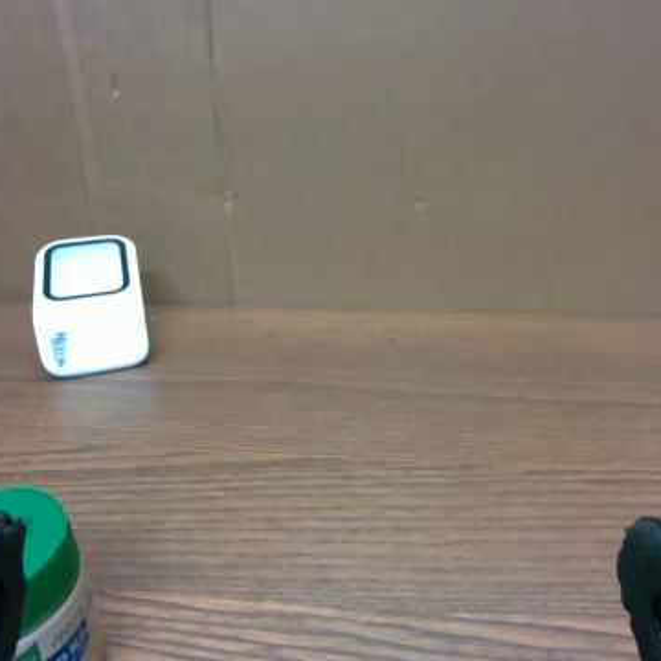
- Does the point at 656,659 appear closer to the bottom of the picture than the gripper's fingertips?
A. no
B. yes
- B
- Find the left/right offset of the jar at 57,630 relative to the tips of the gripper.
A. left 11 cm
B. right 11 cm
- A
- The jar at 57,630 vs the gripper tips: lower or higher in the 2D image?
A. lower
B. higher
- A
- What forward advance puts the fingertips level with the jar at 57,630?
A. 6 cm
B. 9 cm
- B
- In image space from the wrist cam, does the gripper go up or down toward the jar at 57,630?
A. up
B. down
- B
